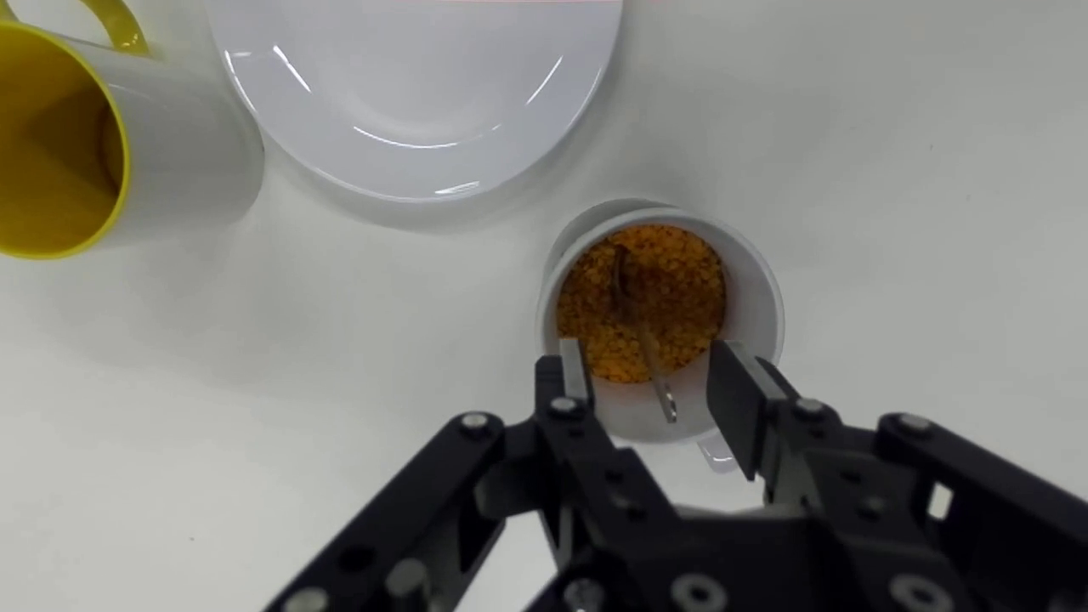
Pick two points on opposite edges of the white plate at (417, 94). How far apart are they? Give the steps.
True size ≈ 16.2 cm
Edge pixels: (246, 101), (587, 101)
Size in pixels = 587 - 246 = 341 px
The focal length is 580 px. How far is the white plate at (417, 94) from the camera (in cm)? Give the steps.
Distance = focal length · true size / size in pixels = 580 · 16.2 / 341 = 27.6 cm
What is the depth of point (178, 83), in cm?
25.2
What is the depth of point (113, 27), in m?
0.265
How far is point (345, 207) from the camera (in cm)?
30.1
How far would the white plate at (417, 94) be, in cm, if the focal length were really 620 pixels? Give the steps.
Distance = focal length · true size / size in pixels = 620 · 16.2 / 341 = 29.5 cm
